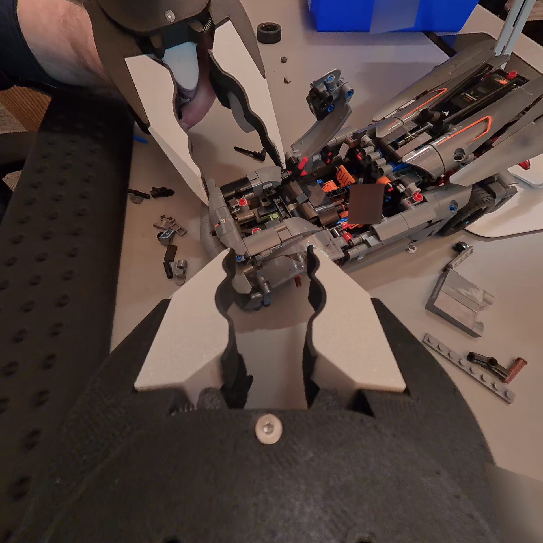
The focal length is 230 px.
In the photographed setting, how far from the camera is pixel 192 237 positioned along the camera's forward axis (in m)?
0.221

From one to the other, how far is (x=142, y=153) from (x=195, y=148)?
6.3cm

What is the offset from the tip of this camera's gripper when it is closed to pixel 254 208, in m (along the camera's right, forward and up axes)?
(-0.015, 0.043, 0.039)

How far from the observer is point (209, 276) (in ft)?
0.340

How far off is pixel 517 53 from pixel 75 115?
0.682m

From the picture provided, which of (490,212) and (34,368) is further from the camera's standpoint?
(490,212)

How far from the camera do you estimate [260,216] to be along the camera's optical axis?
0.615ft

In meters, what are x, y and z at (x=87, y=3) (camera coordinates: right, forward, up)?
(-0.114, 0.141, 0.166)

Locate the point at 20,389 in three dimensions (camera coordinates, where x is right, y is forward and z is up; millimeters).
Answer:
(-159, 144, -75)

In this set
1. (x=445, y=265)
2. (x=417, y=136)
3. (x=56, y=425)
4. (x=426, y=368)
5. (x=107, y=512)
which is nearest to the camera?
(x=107, y=512)

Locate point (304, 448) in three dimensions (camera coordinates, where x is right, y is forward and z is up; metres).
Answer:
(0.007, 0.047, -0.036)

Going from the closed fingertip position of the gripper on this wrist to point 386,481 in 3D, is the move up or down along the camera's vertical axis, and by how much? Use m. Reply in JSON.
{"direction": "down", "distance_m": 0.054}

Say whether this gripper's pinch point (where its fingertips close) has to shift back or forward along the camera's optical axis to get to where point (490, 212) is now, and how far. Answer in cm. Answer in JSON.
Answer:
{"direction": "forward", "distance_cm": 6.4}

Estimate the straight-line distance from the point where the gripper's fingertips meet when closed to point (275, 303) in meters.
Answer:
0.058

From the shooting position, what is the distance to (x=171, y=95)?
159 mm

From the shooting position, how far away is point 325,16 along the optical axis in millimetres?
396

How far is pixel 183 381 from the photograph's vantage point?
6.2 centimetres

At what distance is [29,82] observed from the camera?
0.944 feet

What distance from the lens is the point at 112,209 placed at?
0.219m

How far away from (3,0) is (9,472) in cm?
39.4

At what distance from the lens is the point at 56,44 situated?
23.3 centimetres

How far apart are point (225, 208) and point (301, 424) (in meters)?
0.152

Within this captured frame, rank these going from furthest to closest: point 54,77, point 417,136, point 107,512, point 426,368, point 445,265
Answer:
point 54,77 → point 445,265 → point 417,136 → point 426,368 → point 107,512

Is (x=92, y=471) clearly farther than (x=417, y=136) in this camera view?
No

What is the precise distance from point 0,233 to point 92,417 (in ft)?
0.806

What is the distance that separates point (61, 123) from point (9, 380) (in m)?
0.275

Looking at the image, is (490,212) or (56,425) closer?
(56,425)
